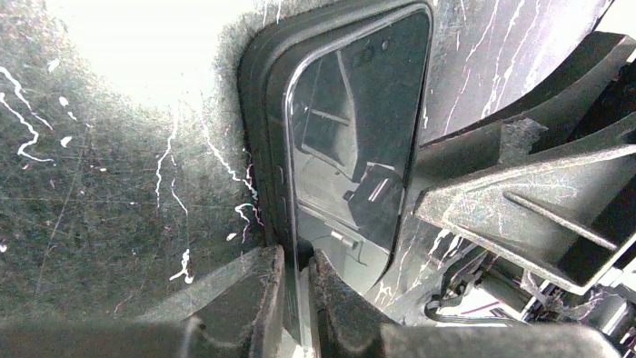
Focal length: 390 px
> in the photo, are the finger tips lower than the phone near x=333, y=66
Yes.
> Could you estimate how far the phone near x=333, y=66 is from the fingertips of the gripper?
2.8 inches.
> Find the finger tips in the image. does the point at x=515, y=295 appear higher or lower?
Lower.
